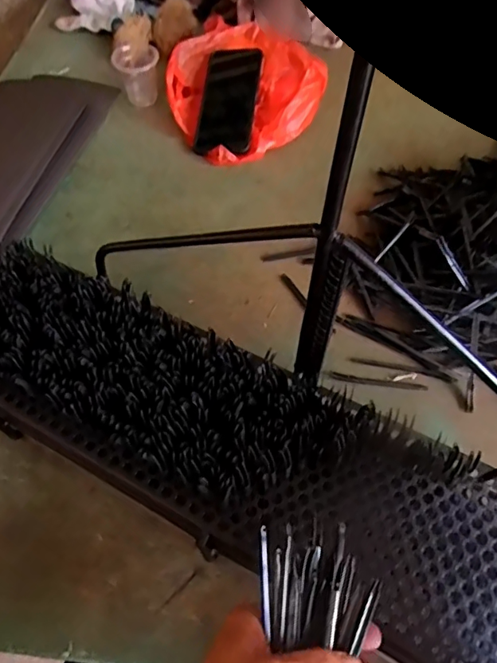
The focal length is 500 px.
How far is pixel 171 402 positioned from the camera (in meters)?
0.364

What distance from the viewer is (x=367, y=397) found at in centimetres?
49.3

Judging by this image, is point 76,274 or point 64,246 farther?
point 64,246

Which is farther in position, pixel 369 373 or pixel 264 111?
pixel 264 111

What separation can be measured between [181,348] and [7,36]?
45.10 inches

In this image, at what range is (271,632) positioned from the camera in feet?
0.921

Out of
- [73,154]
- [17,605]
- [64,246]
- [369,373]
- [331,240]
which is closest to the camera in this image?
[331,240]

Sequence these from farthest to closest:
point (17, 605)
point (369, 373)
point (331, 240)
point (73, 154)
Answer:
1. point (73, 154)
2. point (369, 373)
3. point (17, 605)
4. point (331, 240)

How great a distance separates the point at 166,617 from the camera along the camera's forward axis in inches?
15.32

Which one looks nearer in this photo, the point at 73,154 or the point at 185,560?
the point at 185,560

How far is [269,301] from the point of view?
0.557m

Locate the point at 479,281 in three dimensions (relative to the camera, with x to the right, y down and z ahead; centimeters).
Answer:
(24.5, -5.3, 52.8)

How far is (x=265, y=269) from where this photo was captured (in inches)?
22.80

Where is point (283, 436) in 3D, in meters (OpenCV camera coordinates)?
(0.024, 0.073, 0.348)

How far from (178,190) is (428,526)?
0.483 m

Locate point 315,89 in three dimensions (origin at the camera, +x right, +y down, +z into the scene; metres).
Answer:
(0.090, -0.328, 0.679)

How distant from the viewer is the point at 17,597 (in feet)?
1.298

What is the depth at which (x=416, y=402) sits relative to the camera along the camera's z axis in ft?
1.600

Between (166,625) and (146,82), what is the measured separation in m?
0.718

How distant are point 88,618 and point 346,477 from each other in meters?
0.230

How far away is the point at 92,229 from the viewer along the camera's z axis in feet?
2.061

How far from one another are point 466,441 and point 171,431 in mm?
280

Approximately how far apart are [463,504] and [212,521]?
18.0cm
